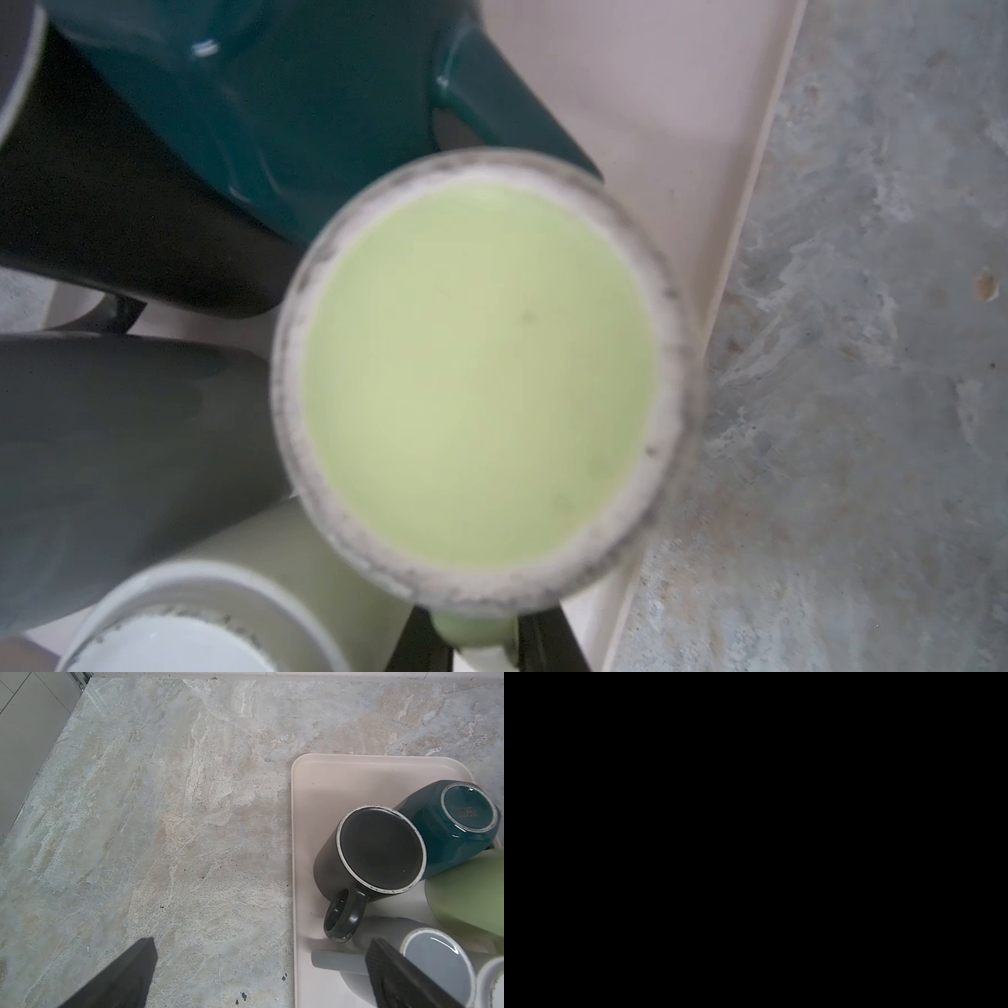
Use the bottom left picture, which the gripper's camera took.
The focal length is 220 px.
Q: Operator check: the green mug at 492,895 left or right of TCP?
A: Right
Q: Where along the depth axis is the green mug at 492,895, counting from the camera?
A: 7.9 inches
